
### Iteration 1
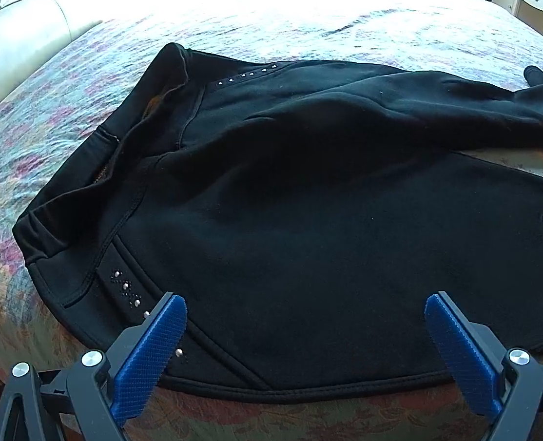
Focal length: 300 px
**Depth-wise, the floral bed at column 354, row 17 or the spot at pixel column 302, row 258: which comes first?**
Out of the floral bed at column 354, row 17 and the spot at pixel column 302, row 258, closest to the camera is the spot at pixel column 302, row 258.

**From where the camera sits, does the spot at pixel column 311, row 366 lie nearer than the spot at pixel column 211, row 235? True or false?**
true

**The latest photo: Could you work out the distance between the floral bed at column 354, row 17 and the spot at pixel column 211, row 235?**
A straight line from the floral bed at column 354, row 17 to the spot at pixel column 211, row 235 would be 61.6 cm long.

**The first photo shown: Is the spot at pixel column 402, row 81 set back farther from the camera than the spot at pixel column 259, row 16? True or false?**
false


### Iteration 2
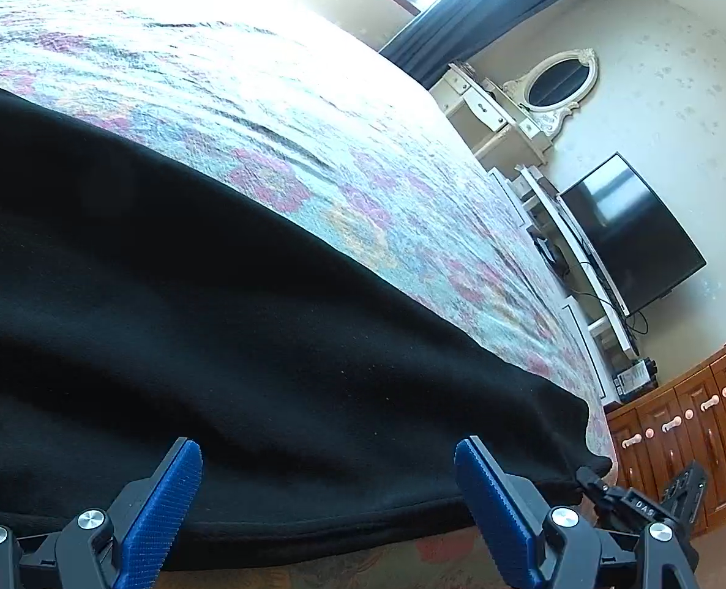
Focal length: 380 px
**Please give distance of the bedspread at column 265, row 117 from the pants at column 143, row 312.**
The distance separating the bedspread at column 265, row 117 and the pants at column 143, row 312 is roughly 27.2 cm.

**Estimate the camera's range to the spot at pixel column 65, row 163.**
The distance from the camera to the spot at pixel column 65, row 163 is 12.4 cm.

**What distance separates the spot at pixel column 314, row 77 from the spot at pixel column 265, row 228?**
A string stretched from the spot at pixel column 314, row 77 to the spot at pixel column 265, row 228 would measure 47.6 cm.


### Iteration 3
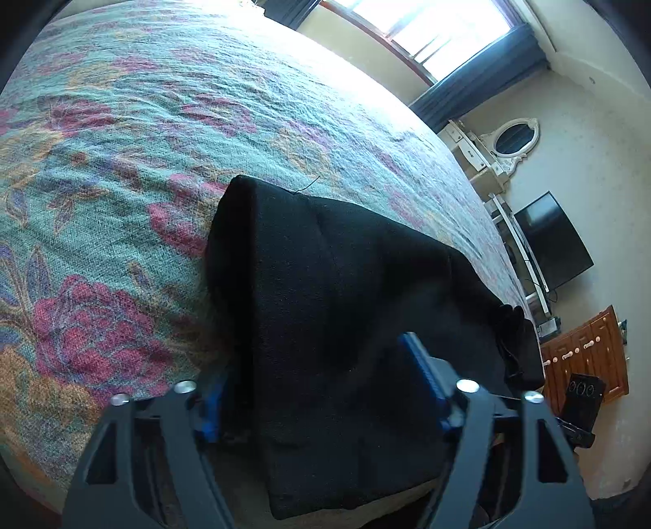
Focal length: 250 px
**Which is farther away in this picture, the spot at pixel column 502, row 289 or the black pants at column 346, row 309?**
Of the spot at pixel column 502, row 289 and the black pants at column 346, row 309, the camera is farther from the spot at pixel column 502, row 289.

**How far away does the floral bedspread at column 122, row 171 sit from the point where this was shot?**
From the look of it, the floral bedspread at column 122, row 171 is 9.7 cm from the camera.

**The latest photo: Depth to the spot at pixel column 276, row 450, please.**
The spot at pixel column 276, row 450 is at a depth of 6.8 cm.

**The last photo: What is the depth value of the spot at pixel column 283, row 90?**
From where the picture was taken, the spot at pixel column 283, row 90 is about 28.3 cm away.

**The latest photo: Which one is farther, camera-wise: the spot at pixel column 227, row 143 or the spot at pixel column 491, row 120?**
Between the spot at pixel column 491, row 120 and the spot at pixel column 227, row 143, the one that lies farther from the camera is the spot at pixel column 491, row 120.

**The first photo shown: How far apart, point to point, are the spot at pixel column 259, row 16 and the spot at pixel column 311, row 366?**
A string stretched from the spot at pixel column 259, row 16 to the spot at pixel column 311, row 366 would measure 70.2 cm.

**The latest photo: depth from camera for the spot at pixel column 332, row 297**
Along the camera's viewing axis, the spot at pixel column 332, row 297 is 10.7 cm out.

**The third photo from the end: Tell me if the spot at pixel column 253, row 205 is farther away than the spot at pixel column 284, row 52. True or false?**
false

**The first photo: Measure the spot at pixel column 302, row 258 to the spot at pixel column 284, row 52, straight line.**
Taking depth into account, the spot at pixel column 302, row 258 and the spot at pixel column 284, row 52 are 37.3 cm apart.

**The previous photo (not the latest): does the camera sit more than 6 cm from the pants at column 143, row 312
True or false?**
true

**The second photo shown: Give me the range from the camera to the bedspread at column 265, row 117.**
The distance between the lens and the bedspread at column 265, row 117 is 33.5 cm.

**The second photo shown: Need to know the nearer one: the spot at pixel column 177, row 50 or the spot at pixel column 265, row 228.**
Of the spot at pixel column 177, row 50 and the spot at pixel column 265, row 228, the one in front from the camera's view is the spot at pixel column 265, row 228.

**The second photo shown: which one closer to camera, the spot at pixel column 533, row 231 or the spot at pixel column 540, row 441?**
Between the spot at pixel column 533, row 231 and the spot at pixel column 540, row 441, the one more in the foreground is the spot at pixel column 540, row 441.

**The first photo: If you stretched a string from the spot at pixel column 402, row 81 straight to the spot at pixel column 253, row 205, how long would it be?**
The spot at pixel column 402, row 81 and the spot at pixel column 253, row 205 are 23.8 cm apart.

